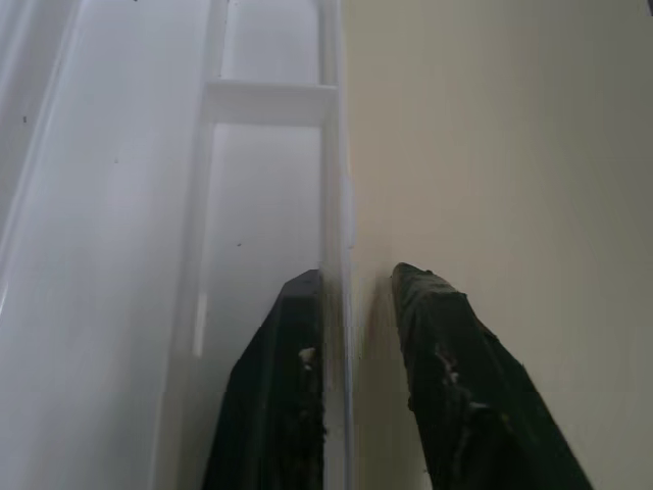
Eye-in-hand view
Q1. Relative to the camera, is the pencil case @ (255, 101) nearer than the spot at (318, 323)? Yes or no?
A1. no

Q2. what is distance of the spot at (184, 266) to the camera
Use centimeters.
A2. Roughly 10.2 cm from the viewpoint.

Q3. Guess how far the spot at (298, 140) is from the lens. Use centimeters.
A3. 11.9 cm or so.

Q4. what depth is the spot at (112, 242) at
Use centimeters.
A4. The spot at (112, 242) sits about 10.2 cm away.

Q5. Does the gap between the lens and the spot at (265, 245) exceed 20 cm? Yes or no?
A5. no

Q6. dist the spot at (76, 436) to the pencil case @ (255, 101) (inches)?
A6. Estimated: 3.8 in.

